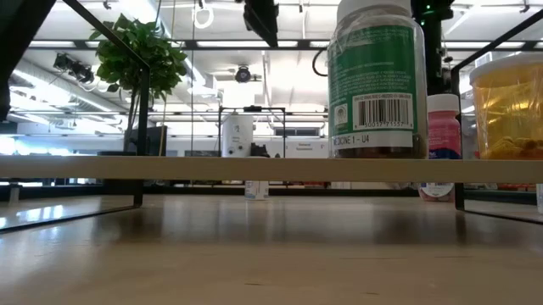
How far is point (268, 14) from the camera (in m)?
0.38
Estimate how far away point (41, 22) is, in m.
0.41
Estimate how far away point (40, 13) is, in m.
0.40
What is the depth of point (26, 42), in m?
0.40
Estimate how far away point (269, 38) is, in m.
0.43
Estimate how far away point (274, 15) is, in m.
0.38
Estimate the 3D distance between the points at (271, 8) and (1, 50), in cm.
37.3
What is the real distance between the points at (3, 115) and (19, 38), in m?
0.11
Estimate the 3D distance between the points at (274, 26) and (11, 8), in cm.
35.7
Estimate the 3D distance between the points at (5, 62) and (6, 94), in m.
0.04
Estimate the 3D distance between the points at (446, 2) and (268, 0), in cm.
37.0
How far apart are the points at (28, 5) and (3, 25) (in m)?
0.04
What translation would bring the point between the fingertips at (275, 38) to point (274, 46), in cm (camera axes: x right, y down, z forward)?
-0.1, 0.3, 2.1
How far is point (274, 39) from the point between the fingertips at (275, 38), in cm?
2.4
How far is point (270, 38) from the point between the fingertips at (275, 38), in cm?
2.6
